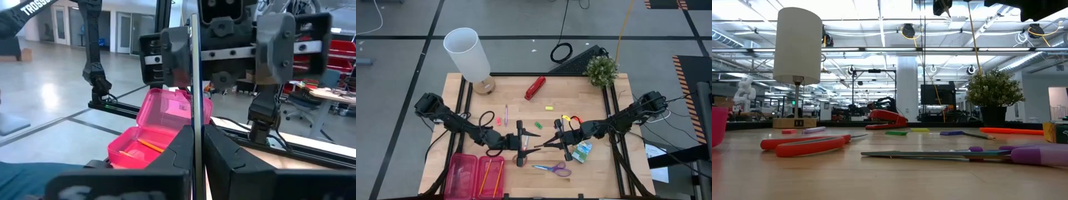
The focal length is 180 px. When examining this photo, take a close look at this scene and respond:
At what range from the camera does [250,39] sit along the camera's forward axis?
0.588 ft

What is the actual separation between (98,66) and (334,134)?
3.469 m

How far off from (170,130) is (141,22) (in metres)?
5.240

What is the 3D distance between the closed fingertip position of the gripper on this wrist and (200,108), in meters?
0.014

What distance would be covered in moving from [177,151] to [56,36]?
6.932 meters

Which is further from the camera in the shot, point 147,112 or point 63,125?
point 63,125

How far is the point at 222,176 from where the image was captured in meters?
0.066

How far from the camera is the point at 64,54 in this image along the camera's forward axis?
17.500 feet

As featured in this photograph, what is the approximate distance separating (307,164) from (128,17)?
18.203 ft

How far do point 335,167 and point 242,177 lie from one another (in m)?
0.655

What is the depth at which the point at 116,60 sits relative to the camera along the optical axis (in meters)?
5.196

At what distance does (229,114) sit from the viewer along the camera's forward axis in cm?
304.7

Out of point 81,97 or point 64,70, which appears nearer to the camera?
point 81,97

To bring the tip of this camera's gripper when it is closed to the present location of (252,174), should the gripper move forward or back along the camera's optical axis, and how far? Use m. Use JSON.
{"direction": "back", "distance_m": 0.064}

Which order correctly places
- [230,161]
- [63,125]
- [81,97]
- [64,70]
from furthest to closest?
[64,70] → [81,97] → [63,125] → [230,161]

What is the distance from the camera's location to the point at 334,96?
1.956 metres

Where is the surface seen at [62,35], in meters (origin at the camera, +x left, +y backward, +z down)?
(3.565, -5.510, -2.033)

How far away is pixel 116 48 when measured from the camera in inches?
211.20

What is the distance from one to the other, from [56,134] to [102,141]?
1.672 feet

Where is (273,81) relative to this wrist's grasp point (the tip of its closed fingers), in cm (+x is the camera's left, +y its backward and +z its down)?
(-7.3, -4.8, -3.6)

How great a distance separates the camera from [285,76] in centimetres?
15.7

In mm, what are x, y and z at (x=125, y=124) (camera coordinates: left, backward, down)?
(700, -2377, 315)

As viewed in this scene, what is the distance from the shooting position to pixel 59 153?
5.476 feet

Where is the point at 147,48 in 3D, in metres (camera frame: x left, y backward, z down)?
(0.035, -0.207, -0.061)

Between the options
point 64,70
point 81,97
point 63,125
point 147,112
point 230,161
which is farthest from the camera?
point 64,70

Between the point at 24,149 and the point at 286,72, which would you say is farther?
the point at 24,149

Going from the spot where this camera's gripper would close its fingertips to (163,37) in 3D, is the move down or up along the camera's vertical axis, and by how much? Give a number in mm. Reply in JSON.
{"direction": "up", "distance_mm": 78}
